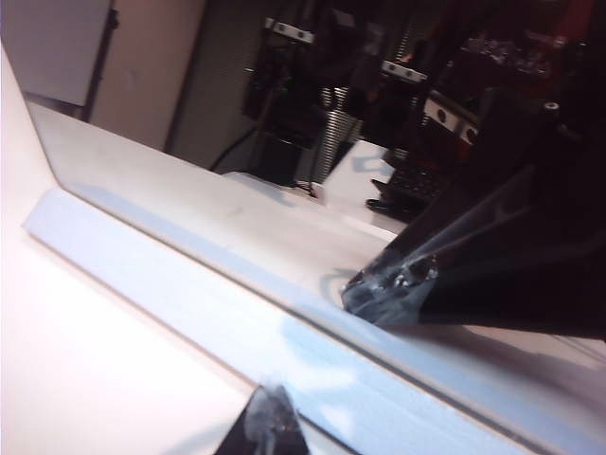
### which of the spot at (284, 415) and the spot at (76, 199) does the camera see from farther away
The spot at (76, 199)

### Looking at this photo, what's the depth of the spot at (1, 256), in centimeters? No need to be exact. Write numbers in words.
Fifteen centimetres

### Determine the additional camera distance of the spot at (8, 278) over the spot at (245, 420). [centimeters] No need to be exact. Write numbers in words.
Six centimetres

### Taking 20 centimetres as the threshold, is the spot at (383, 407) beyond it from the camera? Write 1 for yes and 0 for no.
0

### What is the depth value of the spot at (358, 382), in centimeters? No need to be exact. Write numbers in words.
Ten centimetres

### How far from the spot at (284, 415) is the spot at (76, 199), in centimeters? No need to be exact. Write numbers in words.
Eleven centimetres

